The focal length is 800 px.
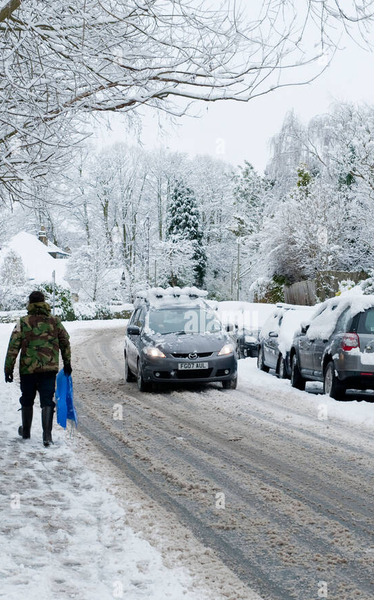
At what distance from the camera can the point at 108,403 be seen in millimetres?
14347

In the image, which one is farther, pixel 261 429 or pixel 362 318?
pixel 362 318

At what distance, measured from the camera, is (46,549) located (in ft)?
19.1

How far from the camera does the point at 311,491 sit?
301 inches

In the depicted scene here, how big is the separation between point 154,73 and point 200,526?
13.0ft

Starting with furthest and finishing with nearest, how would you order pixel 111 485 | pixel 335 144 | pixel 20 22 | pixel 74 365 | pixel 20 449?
pixel 335 144, pixel 74 365, pixel 20 449, pixel 111 485, pixel 20 22

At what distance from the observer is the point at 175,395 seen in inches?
615

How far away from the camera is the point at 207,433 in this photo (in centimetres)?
1111

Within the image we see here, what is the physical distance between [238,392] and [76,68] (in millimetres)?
10112

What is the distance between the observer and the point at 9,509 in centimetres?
691

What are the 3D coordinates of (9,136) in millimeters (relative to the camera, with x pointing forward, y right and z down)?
(8361, -1789, -1654)

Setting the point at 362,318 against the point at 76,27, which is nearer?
the point at 76,27

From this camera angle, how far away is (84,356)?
26.0 meters

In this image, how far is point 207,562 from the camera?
551 cm

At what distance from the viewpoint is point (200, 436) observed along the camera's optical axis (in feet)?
35.7

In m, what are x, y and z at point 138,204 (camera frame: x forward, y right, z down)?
(81.07, -4.76, -9.42)

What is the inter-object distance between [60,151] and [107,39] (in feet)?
10.1

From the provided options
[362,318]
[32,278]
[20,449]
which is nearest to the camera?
[20,449]

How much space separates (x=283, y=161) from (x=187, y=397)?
50087mm

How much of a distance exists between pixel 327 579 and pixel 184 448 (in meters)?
4.82

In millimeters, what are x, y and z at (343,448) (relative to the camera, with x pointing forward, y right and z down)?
(9935, 1970, 1874)

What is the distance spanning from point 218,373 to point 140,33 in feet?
31.4

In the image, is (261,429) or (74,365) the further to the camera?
(74,365)
